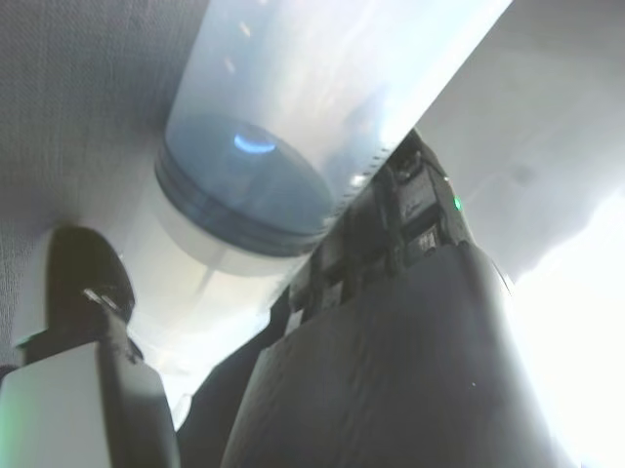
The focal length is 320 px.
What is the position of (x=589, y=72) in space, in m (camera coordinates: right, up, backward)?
(0.266, 0.176, -0.319)

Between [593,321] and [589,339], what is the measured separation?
34 mm

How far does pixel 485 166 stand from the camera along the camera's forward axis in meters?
0.379

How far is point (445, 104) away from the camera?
363 mm

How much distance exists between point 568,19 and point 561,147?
0.127 metres

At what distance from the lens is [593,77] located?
0.319 m

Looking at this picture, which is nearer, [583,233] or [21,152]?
[21,152]

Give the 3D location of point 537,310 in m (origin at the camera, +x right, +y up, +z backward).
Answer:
(0.296, -0.097, -0.452)

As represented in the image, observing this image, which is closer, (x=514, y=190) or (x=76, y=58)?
(x=76, y=58)

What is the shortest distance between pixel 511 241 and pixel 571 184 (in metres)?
0.093

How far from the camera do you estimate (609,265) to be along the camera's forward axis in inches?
15.54

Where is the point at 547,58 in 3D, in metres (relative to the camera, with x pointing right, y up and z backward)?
(0.225, 0.192, -0.324)

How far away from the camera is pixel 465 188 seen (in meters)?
0.396

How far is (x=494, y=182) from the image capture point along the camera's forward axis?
1.264ft

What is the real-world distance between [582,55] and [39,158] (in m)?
0.443

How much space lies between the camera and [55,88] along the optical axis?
3.54 inches

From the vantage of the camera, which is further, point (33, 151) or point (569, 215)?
point (569, 215)

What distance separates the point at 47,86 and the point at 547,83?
0.414 metres

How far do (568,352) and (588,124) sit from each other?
32.7cm

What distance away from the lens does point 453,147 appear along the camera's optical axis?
1.241 ft

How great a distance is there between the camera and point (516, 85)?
1.113ft
